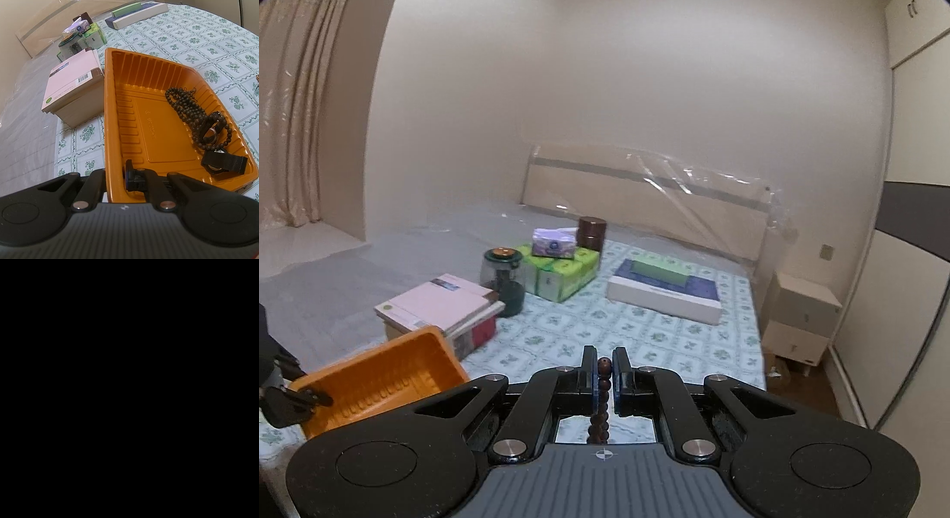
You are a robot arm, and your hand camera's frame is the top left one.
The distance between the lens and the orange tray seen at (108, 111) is 6.1 inches.
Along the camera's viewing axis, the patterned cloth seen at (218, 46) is 14.9 inches out.
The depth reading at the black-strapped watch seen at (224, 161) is 7.0 inches.
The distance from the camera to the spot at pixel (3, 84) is 36.0 inches.
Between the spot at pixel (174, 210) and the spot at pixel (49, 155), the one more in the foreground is the spot at pixel (174, 210).
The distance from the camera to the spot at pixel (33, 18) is 44.2 inches.
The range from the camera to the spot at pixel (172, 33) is 20.1 inches.
